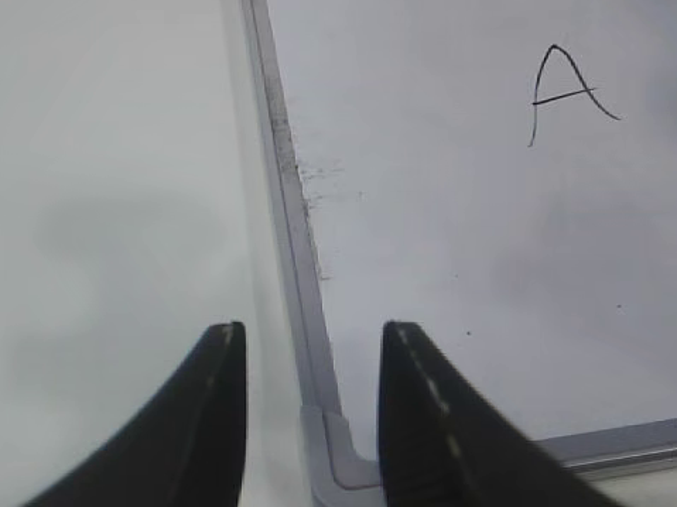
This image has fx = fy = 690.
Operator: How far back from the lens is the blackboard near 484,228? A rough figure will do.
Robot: 15 inches from the camera.
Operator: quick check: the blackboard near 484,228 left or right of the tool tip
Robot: Confirmed: right.
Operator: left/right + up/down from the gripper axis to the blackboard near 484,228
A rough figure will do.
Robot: You'd move 4 inches right and 3 inches down.
